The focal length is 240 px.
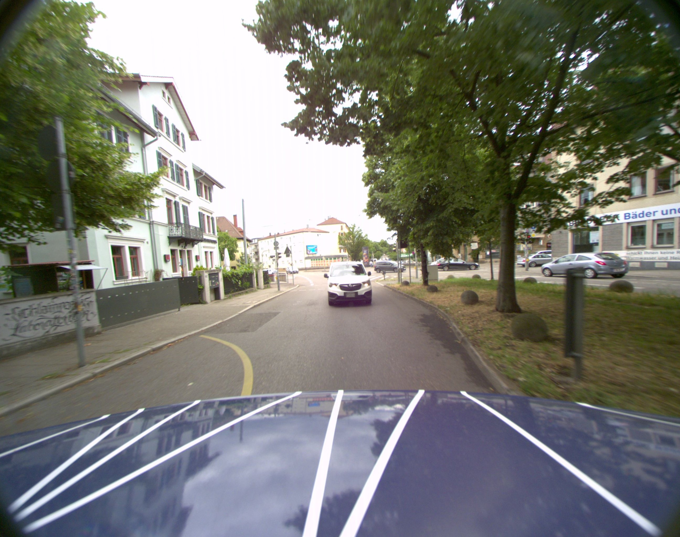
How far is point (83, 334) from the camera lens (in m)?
6.00

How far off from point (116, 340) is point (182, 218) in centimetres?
1483

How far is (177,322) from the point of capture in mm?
8354

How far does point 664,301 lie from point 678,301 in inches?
9.9

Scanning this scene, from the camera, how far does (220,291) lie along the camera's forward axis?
12754 mm

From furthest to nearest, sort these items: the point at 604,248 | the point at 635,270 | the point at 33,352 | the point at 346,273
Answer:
the point at 604,248
the point at 635,270
the point at 346,273
the point at 33,352

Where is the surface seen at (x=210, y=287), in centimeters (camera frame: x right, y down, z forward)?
(-655, 80, 1197)

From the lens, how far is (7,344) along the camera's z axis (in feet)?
15.4

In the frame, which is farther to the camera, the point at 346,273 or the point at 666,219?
the point at 666,219

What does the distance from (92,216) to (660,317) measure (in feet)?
42.5

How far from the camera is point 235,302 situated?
41.9ft

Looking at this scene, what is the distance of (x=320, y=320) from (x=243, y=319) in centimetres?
305

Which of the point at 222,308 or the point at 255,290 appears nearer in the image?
the point at 222,308

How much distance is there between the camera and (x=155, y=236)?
15062 mm

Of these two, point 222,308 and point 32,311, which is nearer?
point 32,311

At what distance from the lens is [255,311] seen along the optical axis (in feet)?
33.5

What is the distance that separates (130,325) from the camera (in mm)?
7455

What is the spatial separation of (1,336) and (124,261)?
972cm

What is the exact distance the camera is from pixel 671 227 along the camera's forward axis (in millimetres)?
14363

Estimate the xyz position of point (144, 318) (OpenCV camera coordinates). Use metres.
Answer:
(-6.61, 1.58, 8.01)

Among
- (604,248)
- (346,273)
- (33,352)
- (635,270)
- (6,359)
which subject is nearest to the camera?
(6,359)

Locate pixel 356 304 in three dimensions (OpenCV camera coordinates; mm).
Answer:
(674, 1431, 10395)

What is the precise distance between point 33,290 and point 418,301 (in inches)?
579
